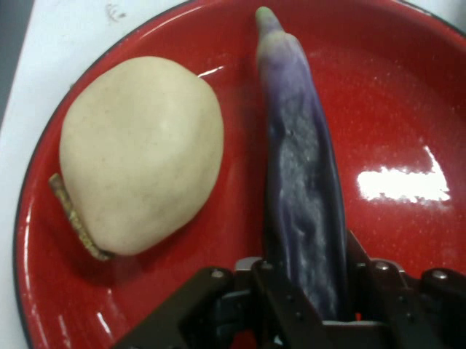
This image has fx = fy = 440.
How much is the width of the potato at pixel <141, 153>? To grasp the potato at pixel <141, 153>, the gripper must open about 8.3 cm.
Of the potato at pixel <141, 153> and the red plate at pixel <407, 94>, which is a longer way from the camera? Between the potato at pixel <141, 153> and the red plate at pixel <407, 94>, the greater distance from the camera belongs to the red plate.
